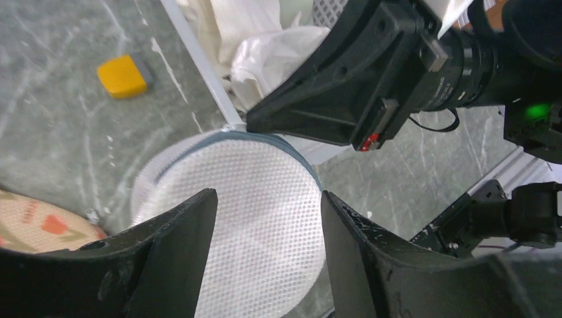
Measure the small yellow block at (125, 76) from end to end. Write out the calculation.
Physical size ~ 5.1 cm
Edge pixels: (104, 87), (145, 67)
Size in pixels = sqrt((145 - 104)**2 + (87 - 67)**2) = 46 px
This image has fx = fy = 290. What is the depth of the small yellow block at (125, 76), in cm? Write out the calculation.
Depth = focal length * physical size / size in pixels = 290 * 5.1 / 46 = 32.2 cm
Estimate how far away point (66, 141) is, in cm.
31.5
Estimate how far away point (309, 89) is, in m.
0.18
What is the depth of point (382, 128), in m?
0.20
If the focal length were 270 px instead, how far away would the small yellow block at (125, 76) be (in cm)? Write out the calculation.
Depth = focal length * physical size / size in pixels = 270 * 5.1 / 46 = 29.9 cm
